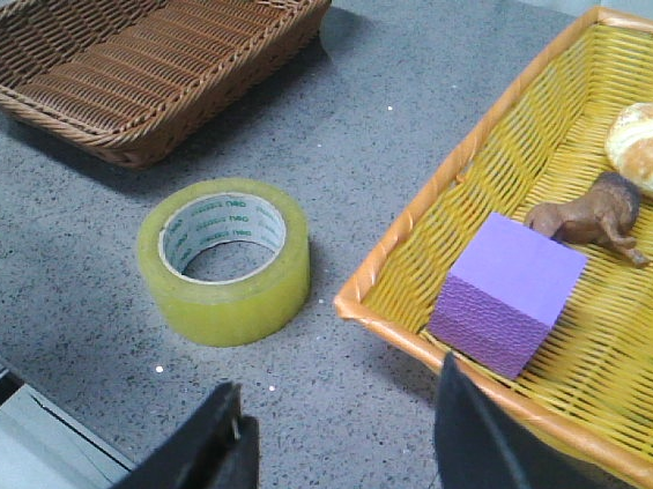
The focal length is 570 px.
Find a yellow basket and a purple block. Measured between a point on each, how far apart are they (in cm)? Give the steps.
Yellow basket: pixel (610, 392), depth ≈ 33.8 cm
Purple block: pixel (509, 286), depth ≈ 30.6 cm
Offset in the image plane ≈ 9.4 cm
Depth offset = 33.8 - 30.6 = 3.2 cm
Distance = √(offset in the image plane² + depth offset²) = √(9.4² + 3.2²) = 9.9 cm
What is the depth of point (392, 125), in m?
0.52
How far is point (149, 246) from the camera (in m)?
0.36
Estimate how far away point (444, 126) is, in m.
0.52
